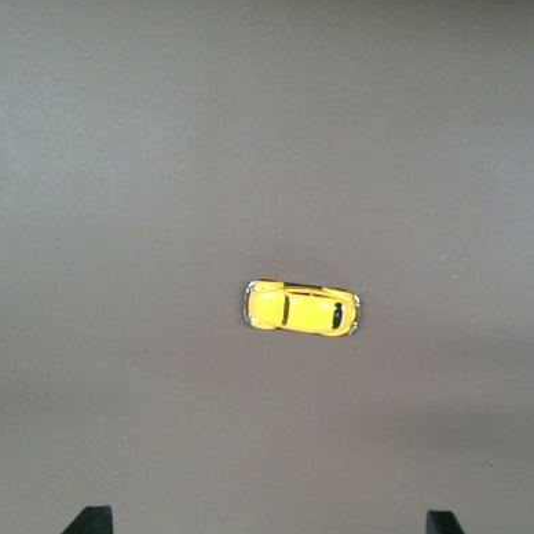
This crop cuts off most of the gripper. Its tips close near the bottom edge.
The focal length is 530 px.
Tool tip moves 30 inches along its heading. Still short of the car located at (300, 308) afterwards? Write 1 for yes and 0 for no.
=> 0
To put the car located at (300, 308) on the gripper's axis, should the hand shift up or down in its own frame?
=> up
